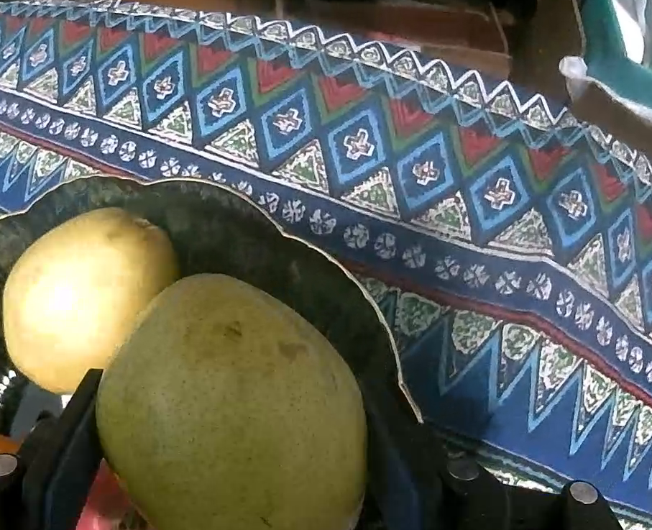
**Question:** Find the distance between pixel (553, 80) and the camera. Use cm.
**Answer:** 35.1

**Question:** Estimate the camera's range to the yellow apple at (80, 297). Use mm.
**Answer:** 133

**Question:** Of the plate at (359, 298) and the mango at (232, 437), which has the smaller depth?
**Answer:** mango

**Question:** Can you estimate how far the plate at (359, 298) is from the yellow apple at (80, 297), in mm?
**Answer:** 92

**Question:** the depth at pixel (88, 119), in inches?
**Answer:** 8.6

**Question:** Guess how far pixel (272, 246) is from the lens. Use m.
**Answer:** 0.146

